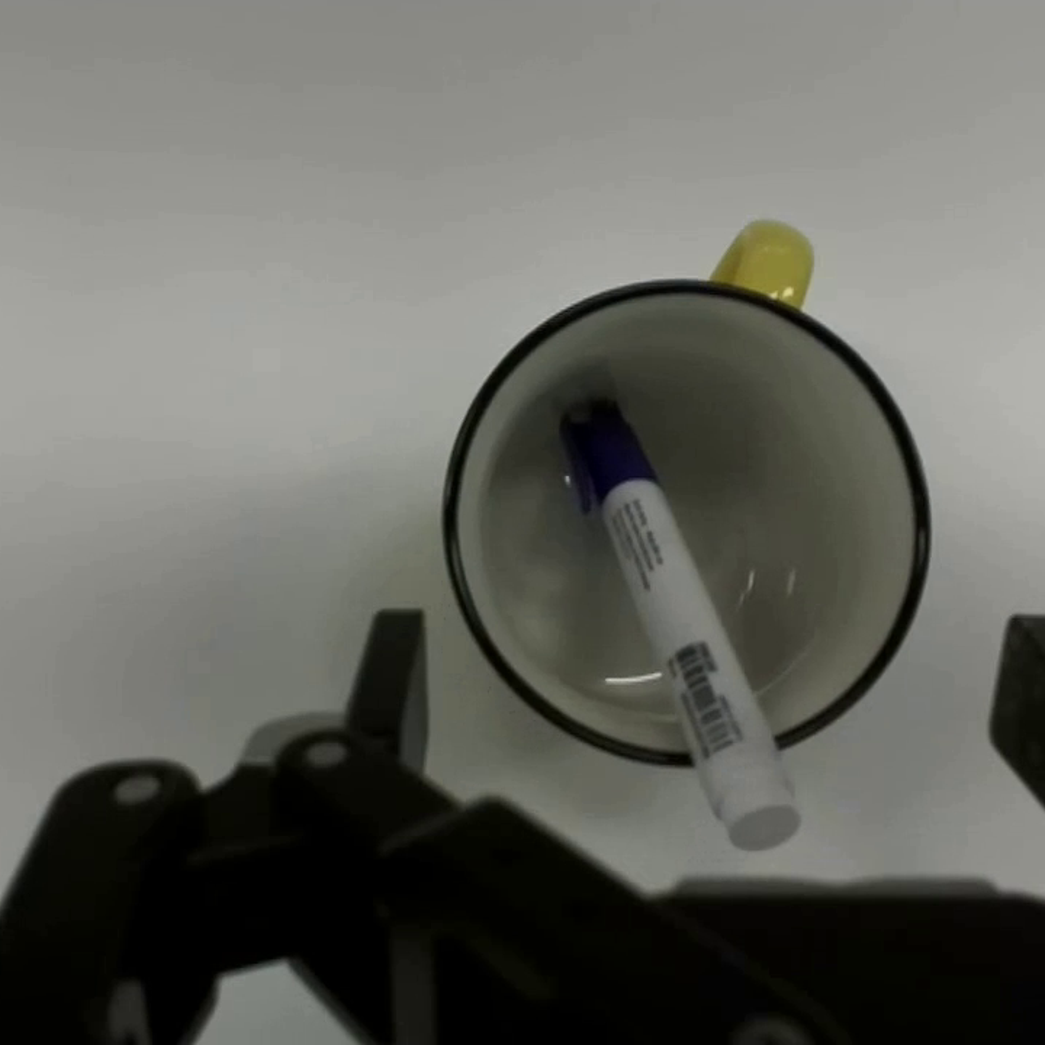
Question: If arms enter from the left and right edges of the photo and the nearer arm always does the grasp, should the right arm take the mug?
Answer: Yes

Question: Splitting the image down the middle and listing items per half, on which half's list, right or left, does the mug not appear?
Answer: Left

